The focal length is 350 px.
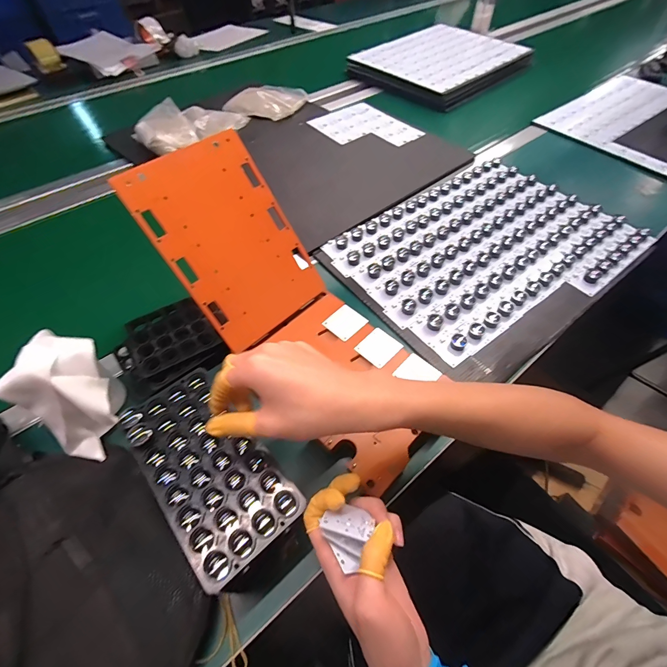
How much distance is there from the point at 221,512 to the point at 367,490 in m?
0.142

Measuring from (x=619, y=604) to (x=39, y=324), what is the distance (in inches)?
42.32

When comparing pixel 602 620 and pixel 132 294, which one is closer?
pixel 602 620

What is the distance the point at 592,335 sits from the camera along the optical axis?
1567 millimetres

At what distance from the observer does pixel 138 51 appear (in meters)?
1.084

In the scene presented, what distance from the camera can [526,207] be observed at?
0.661m

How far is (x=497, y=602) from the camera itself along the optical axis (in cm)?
39.8

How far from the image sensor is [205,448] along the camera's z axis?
351 mm

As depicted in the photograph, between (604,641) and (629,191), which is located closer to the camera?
(604,641)

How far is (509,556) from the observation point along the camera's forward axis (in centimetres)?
44.4

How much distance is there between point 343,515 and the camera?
0.994 ft

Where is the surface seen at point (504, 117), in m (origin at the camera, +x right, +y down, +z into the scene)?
(0.577, -0.730, 1.183)

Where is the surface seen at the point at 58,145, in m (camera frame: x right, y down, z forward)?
(-0.932, -0.637, 1.186)

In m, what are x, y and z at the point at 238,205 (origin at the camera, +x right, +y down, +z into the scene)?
(-0.119, -0.161, 0.439)

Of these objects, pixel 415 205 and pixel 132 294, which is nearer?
pixel 415 205

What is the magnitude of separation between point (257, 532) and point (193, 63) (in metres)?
1.482

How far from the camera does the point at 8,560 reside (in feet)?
1.058

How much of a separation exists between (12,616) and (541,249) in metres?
0.785

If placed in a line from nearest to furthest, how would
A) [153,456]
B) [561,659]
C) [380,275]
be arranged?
[153,456] → [561,659] → [380,275]

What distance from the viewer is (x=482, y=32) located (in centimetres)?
112.8

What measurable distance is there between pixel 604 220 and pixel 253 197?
2.045ft

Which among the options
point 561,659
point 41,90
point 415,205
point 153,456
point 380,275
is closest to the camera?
point 153,456

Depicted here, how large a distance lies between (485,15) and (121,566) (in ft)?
5.247
